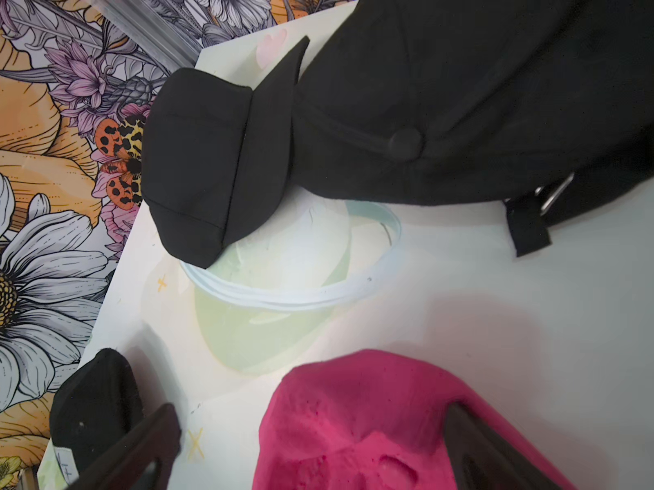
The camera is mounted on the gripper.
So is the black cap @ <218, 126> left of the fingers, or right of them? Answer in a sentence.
Horizontally, the black cap @ <218, 126> is offset from the gripper to the left.
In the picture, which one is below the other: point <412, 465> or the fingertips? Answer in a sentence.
Point <412, 465> appears below the fingertips in the picture.
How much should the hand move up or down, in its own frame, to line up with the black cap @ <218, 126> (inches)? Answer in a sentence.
The vertical component of the black cap @ <218, 126>'s offset from the gripper axis, in the wrist image, is 2.9 in up.
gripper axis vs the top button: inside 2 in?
Nope.
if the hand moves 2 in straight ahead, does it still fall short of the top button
Yep.
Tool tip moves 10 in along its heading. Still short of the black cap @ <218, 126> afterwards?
Nope.
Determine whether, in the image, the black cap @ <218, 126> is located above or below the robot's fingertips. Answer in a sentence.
In the image, the black cap @ <218, 126> is above the robot's fingertips.
